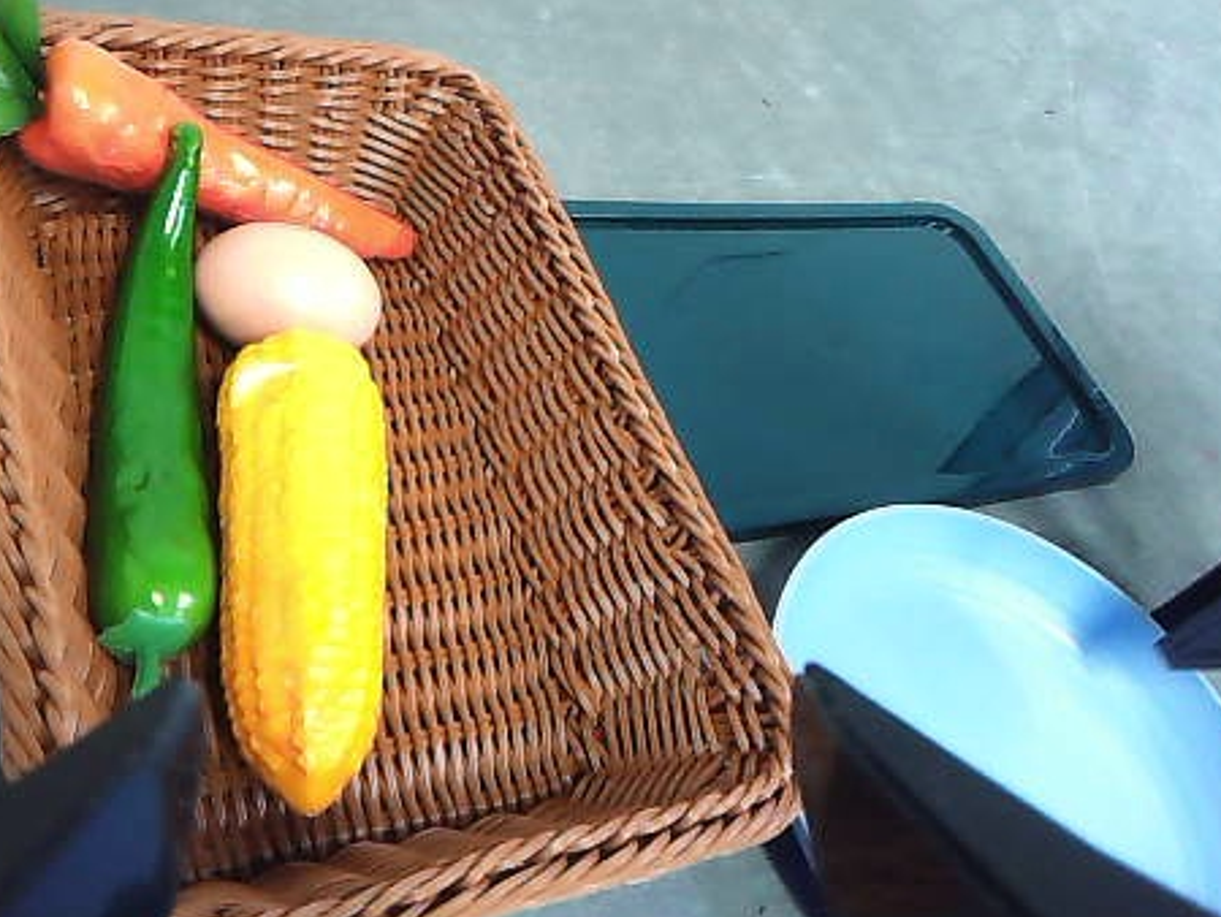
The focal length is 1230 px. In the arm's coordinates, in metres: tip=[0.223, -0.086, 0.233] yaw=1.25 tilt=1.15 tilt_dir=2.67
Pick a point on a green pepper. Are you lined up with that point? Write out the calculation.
Green pepper: at (150, 438)
Where the gripper would land if it went straight down: below the image
Offset right in the image: about -0.047 m
Offset up in the image: about 0.168 m
Image right, in the arm's axes = (cos(yaw), sin(yaw)) = (cos(1.25), sin(1.25)) = (0.315, 0.949)
Image up, in the arm's axes = (-sin(yaw), cos(yaw)) = (-0.949, 0.315)
Move = offset right * image right + offset up * image up = -0.047 * (0.315, 0.949) + 0.168 * (-0.949, 0.315) = (-0.174, 0.008) m
Target = tip + move = (0.223, -0.086) + (-0.174, 0.008) = (0.049, -0.078) m
Length of the move = sqrt((-0.174)^2 + 0.008^2) = 0.174 m
Lined up (within 0.02 m)? 0.174 >= 0.02, so no
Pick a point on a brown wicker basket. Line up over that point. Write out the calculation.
Brown wicker basket: at (671, 747)
Where the gripper would land if it went straight down: below the image
Offset right in the image: about 0.110 m
Offset up in the image: about 0.108 m
Image right, in the arm's axes = (cos(yaw), sin(yaw)) = (cos(1.25), sin(1.25)) = (0.315, 0.949)
Image up, in the arm's axes = (-sin(yaw), cos(yaw)) = (-0.949, 0.315)
Move = offset right * image right + offset up * image up = 0.110 * (0.315, 0.949) + 0.108 * (-0.949, 0.315) = (-0.068, 0.138) m
Target = tip + move = (0.223, -0.086) + (-0.068, 0.138) = (0.155, 0.052) m
Length of the move = sqrt((-0.068)^2 + 0.138^2) = 0.154 m
Lined up before the move (within 0.02 m)? 0.154 >= 0.02, so no
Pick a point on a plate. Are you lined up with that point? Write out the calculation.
Plate: at (1024, 693)
Where the gripper would land if it went straight down: below the image
Offset right in the image: about 0.275 m
Offset up in the image: about 0.176 m
Image right, in the arm's axes = (cos(yaw), sin(yaw)) = (cos(1.25), sin(1.25)) = (0.315, 0.949)
Image up, in the arm's axes = (-sin(yaw), cos(yaw)) = (-0.949, 0.315)
Move = offset right * image right + offset up * image up = 0.275 * (0.315, 0.949) + 0.176 * (-0.949, 0.315) = (-0.080, 0.316) m
Target = tip + move = (0.223, -0.086) + (-0.080, 0.316) = (0.143, 0.230) m
Length of the move = sqrt((-0.080)^2 + 0.316^2) = 0.326 m
Lined up (within 0.02 m)? 0.326 >= 0.02, so no
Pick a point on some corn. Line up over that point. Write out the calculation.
Corn: at (297, 554)
Where the gripper would land if it went straight down: below the image
Offset right in the image: about -0.004 m
Offset up in the image: about 0.130 m
Image right, in the arm's axes = (cos(yaw), sin(yaw)) = (cos(1.25), sin(1.25)) = (0.315, 0.949)
Image up, in the arm's axes = (-sin(yaw), cos(yaw)) = (-0.949, 0.315)
Move = offset right * image right + offset up * image up = -0.004 * (0.315, 0.949) + 0.130 * (-0.949, 0.315) = (-0.125, 0.037) m
Target = tip + move = (0.223, -0.086) + (-0.125, 0.037) = (0.098, -0.049) m
Length of the move = sqrt((-0.125)^2 + 0.037^2) = 0.130 m
Lined up before the move (within 0.02 m)? 0.130 >= 0.02, so no
